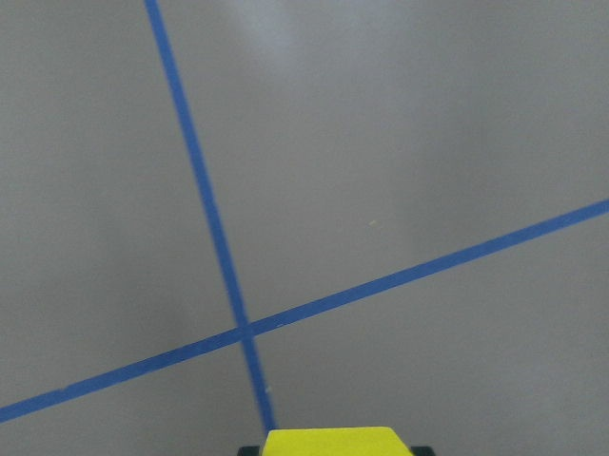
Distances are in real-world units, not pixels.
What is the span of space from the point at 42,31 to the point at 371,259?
314 mm

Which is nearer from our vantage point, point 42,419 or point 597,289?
point 42,419

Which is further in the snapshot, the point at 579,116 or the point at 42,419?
the point at 579,116

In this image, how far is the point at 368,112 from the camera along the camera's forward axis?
34.8 centimetres

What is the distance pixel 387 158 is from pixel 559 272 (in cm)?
15.8

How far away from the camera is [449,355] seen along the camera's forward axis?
32.6cm

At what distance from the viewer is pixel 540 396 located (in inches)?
12.81

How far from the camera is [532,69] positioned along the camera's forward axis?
35.9cm

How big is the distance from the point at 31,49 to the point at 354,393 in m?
0.36

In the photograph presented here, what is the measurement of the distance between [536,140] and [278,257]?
0.23 meters

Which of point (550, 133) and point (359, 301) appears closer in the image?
point (359, 301)

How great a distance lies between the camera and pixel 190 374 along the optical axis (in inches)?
12.47

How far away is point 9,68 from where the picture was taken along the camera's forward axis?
0.34 metres

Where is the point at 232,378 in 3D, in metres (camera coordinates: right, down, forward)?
(-0.052, 0.107, 0.317)

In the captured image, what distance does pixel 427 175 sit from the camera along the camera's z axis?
1.126 feet

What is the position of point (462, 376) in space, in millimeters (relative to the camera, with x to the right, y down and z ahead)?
(116, 108, 324)

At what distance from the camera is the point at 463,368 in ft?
1.06

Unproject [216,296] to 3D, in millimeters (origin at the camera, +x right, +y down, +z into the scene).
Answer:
(-65, 49, 325)

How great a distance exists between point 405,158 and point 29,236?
289 millimetres

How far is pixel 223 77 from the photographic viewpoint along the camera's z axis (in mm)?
347

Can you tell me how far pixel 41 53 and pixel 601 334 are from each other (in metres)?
0.48
